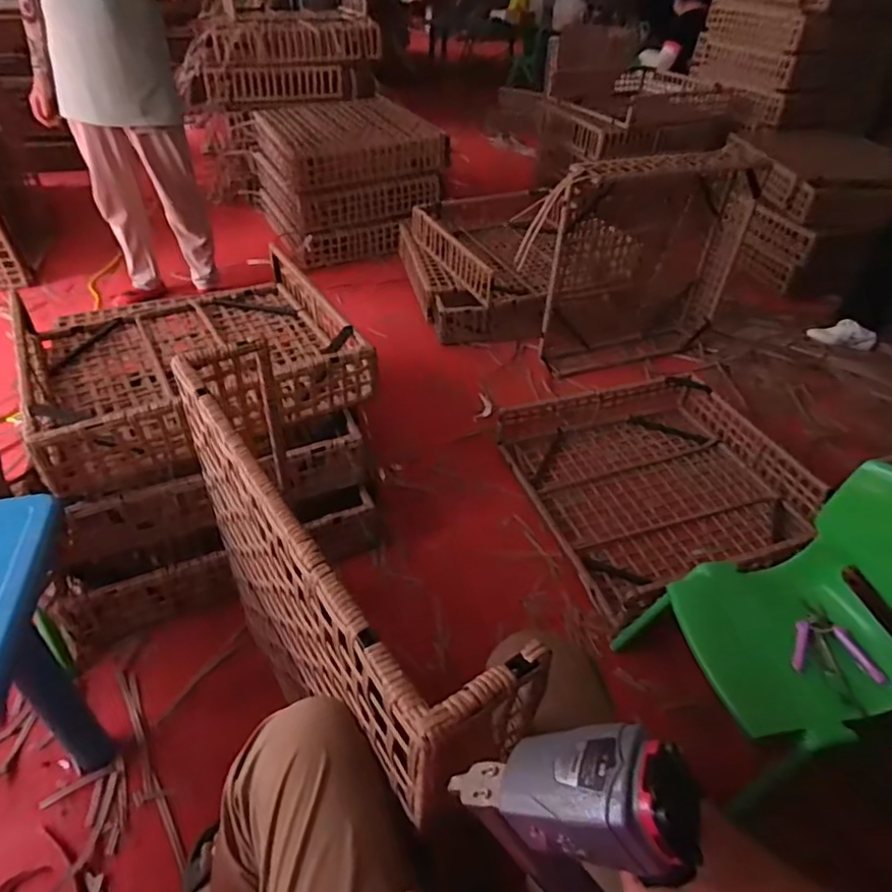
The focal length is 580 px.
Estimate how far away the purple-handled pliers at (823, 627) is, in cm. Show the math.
Edges: (791, 663), (887, 677)
Physical size across the line of sight ≈ 15.8 cm
Size in the image = √((887 − 791)² + (677 − 663)²) = 97 px
Distance from the camera = focal length × physical size / size in the image = 580 × 15.8 / 97 = 94.5 cm
